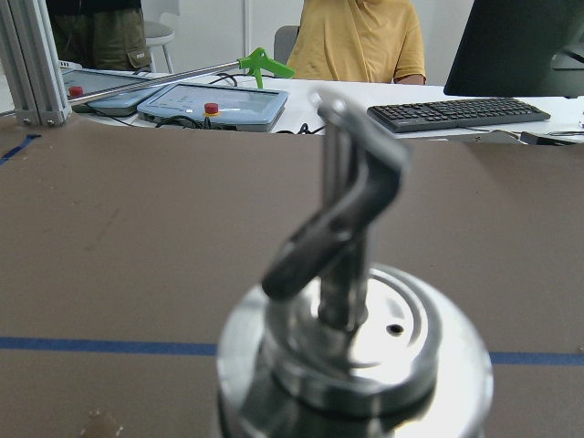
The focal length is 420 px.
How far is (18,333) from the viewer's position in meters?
0.294

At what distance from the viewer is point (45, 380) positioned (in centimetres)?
26.4

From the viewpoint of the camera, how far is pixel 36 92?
56.3 cm

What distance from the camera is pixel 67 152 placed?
53.6 centimetres

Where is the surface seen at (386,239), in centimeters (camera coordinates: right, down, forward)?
(9.1, 2.1, 41.3)

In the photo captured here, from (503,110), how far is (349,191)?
3.464 ft

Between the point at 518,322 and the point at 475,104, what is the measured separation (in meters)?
0.887

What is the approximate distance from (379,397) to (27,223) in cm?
38.2

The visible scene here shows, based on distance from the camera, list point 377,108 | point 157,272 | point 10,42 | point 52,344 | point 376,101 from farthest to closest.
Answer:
point 376,101 > point 377,108 > point 10,42 > point 157,272 > point 52,344

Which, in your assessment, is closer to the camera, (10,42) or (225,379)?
(225,379)

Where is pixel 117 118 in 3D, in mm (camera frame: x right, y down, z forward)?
(-384, -217, 921)

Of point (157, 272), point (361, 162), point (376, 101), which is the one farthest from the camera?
point (376, 101)

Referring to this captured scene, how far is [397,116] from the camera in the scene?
3.188 ft

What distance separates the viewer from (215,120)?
0.857 metres

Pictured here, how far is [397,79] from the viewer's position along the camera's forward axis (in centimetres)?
152.3

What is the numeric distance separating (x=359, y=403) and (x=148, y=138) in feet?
1.693

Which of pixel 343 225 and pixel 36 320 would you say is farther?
pixel 36 320

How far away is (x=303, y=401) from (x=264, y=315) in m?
0.046

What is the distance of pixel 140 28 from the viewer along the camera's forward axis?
1.538 m

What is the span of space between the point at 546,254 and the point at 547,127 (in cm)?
74.3

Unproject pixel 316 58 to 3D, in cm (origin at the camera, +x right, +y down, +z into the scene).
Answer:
(7.8, -53.8, 142.9)

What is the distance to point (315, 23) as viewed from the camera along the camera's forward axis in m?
1.457

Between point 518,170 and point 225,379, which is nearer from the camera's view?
point 225,379
